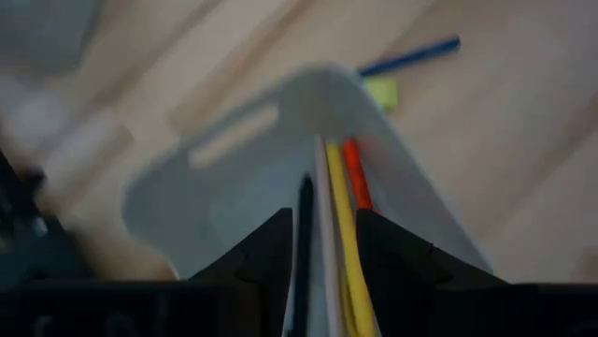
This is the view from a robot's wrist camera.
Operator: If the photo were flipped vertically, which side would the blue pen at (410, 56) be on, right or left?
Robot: right
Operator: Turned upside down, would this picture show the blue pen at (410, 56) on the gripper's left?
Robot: yes
